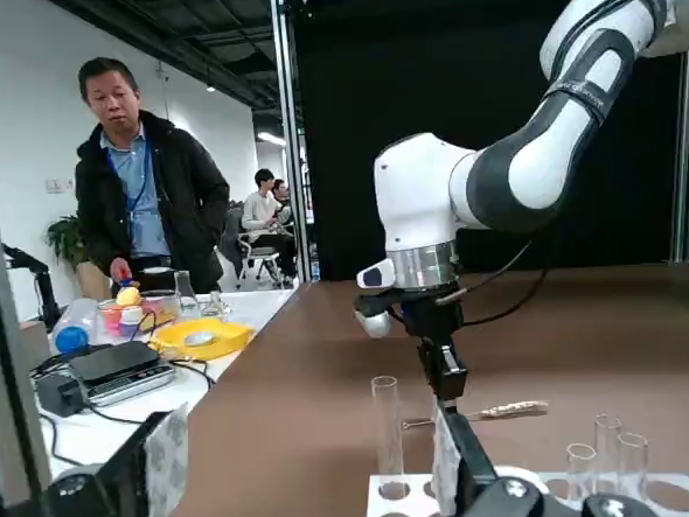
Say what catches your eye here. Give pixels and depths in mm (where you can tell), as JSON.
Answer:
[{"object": "see-through test tube", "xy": [388, 434]}, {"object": "dark jacket", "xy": [197, 194], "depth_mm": 1580}, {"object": "rack", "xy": [425, 515], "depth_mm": 295}]

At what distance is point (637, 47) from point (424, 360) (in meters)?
0.411

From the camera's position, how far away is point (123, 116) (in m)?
1.433

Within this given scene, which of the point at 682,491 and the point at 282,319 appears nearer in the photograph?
the point at 682,491

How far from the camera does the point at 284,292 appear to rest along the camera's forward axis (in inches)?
56.43

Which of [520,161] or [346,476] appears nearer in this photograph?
[520,161]

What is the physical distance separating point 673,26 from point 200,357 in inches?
35.00

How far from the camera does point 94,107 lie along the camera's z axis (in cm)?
143.0

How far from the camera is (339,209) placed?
4.887ft

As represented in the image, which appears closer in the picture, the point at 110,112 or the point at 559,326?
the point at 559,326

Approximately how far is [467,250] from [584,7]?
991 mm

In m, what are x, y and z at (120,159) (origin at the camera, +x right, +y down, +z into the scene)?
(-0.742, -0.329, 1.491)

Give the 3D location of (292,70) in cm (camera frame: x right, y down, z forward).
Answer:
(-16.1, -58.1, 141.3)

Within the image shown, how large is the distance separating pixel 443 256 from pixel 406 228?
5.0cm

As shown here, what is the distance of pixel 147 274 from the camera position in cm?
128.0

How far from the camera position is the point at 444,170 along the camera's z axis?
489 millimetres

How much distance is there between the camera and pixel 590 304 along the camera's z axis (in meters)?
1.035

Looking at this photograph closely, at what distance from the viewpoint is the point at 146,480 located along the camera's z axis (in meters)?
0.115
